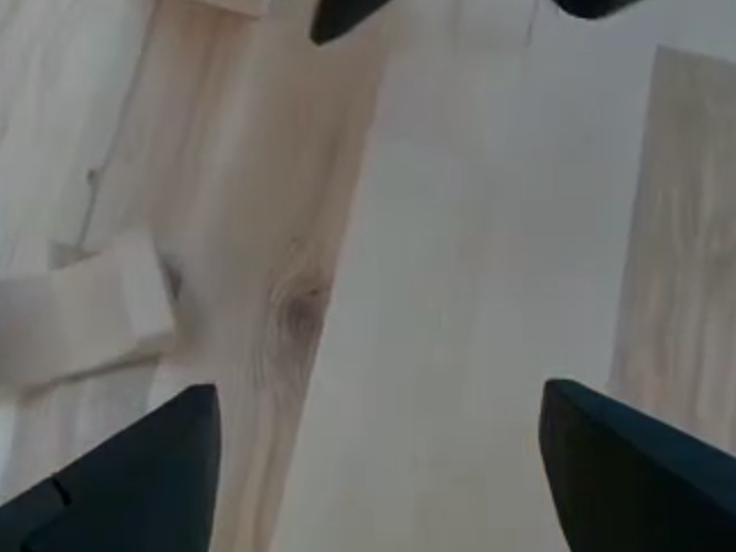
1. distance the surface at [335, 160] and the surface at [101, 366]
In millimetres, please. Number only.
94
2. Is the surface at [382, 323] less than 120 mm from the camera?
No
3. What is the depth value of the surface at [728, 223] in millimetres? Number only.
244
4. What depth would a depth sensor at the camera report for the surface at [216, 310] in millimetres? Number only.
215
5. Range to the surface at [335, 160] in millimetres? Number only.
231
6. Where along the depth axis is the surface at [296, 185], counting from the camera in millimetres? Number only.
227
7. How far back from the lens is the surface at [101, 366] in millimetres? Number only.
204
